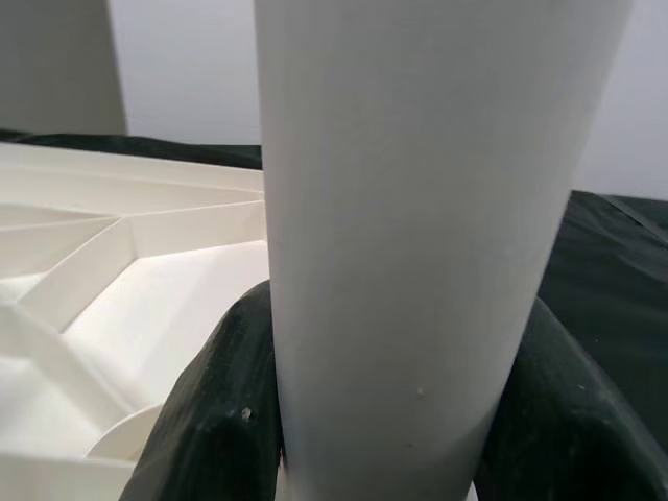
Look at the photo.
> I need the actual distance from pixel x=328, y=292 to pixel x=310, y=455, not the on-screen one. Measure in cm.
3 cm
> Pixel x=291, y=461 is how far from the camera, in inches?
3 in
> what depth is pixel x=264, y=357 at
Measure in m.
0.06 m
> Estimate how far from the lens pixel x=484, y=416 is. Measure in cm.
6 cm
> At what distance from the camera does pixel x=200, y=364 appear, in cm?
6 cm
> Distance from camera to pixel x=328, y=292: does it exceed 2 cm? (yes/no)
yes
